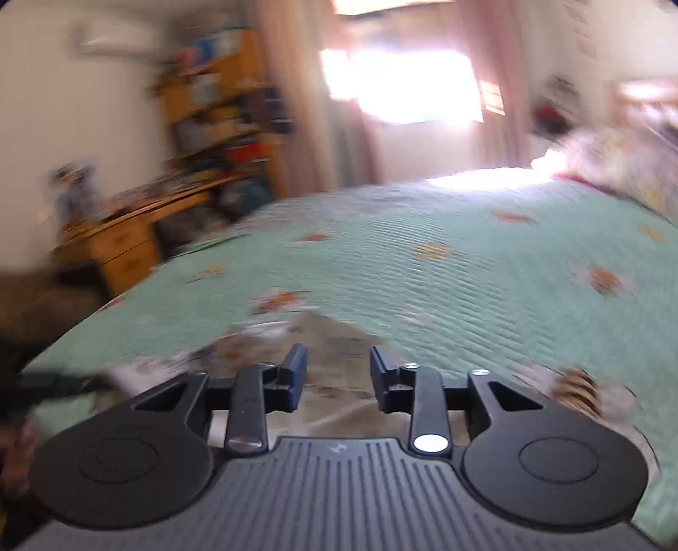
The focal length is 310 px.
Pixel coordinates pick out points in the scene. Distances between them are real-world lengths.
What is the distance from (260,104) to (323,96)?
50.9 cm

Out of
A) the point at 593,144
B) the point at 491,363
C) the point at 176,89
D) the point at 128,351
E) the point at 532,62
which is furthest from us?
the point at 176,89

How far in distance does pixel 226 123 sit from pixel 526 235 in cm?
237.6

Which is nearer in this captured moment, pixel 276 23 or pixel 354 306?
pixel 354 306

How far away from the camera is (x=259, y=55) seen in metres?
2.128

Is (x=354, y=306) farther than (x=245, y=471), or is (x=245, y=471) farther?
(x=354, y=306)

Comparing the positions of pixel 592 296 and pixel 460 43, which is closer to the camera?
pixel 592 296

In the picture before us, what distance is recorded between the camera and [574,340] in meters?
0.295

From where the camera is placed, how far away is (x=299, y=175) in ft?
8.196

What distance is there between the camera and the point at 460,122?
222.5cm

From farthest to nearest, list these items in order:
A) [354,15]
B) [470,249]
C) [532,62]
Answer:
[354,15] → [532,62] → [470,249]

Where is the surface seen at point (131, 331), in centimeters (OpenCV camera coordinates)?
(-45.1, 12.0, 57.1)

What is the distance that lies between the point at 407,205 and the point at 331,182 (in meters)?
1.493

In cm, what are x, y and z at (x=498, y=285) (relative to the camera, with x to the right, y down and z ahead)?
(25.2, 1.6, 45.7)

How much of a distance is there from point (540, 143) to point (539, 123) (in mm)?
153

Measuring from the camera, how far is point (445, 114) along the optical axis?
2.239 meters

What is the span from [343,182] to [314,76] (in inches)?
36.46

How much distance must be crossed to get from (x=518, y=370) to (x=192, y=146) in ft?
9.095

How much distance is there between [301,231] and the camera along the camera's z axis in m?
1.049

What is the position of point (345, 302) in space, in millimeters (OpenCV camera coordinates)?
(10, 44, 518)

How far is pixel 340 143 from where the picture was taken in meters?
2.384

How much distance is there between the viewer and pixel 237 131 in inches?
88.31

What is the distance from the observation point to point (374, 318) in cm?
45.4
